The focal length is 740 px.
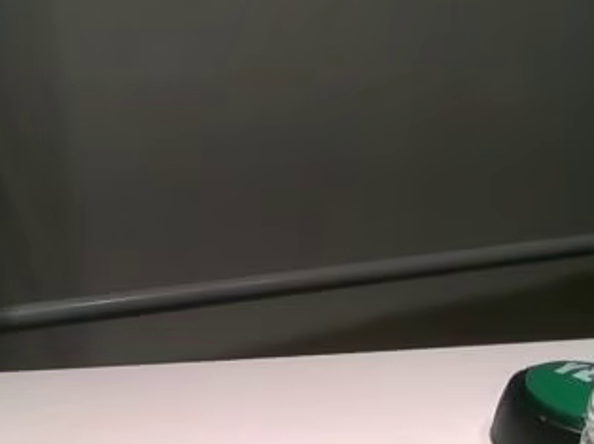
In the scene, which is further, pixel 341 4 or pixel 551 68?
pixel 551 68

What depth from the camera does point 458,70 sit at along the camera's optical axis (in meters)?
0.98

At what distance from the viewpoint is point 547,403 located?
0.36 m

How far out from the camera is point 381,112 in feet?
3.13

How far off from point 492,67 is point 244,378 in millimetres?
683

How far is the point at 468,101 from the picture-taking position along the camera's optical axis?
1.00 metres

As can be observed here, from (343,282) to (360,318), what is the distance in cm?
27.3

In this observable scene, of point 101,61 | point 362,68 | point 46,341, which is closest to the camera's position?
point 101,61

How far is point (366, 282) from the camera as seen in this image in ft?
2.56

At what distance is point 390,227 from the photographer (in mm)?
1002

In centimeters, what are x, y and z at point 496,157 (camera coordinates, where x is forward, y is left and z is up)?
(103.6, -26.1, 8.3)

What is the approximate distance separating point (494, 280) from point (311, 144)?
1.176 feet

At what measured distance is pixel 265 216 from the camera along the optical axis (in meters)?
0.93

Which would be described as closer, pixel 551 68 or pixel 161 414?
pixel 161 414

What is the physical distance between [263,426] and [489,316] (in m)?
0.78

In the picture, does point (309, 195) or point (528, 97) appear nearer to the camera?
point (309, 195)

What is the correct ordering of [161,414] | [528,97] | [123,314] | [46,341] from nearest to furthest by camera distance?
[161,414] → [123,314] → [46,341] → [528,97]

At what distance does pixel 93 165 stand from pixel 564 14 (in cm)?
63.1

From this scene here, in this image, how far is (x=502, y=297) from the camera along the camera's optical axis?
110.9cm

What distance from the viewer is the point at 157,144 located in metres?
0.85

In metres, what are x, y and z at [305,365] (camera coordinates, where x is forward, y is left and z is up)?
(0.468, -0.005, -0.091)

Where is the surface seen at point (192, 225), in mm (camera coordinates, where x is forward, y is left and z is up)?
(893, 128, -5)

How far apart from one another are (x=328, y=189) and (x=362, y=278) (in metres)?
0.20
